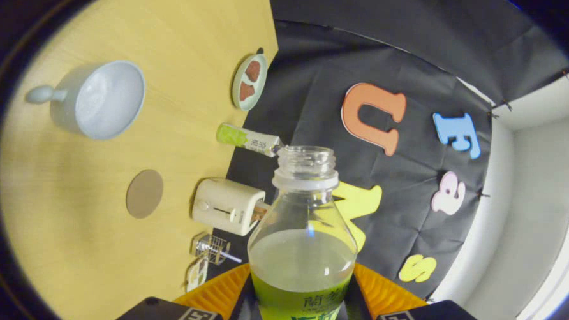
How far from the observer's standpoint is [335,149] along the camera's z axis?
0.797 meters

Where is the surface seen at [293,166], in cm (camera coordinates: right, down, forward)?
(0.4, 0.4, 10.0)

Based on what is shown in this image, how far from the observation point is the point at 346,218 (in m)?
0.815

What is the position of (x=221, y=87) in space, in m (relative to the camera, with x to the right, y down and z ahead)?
(-0.186, -0.245, 0.548)

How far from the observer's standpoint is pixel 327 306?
85 millimetres

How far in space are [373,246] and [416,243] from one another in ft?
0.820

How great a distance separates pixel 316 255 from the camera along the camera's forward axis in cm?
8.8

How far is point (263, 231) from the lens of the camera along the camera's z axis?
103 millimetres

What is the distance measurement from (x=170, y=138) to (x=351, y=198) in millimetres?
714

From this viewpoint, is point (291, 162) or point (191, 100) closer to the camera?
point (291, 162)

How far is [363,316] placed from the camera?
0.062 meters

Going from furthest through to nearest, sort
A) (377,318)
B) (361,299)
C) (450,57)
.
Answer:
(450,57) → (361,299) → (377,318)

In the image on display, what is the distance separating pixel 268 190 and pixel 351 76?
2.125 feet

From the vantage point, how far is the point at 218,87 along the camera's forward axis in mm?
533

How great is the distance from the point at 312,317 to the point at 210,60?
0.568m

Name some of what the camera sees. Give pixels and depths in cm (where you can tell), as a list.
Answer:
- small plate (249, 81): 67.2 cm
- wooden table (81, 241)
- white cup (97, 99)
- small clear rack (212, 248)
- white toaster (226, 205): 54.2 cm
- round brown coaster (145, 193): 36.5 cm

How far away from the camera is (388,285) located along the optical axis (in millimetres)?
84

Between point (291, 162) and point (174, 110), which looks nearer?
point (291, 162)
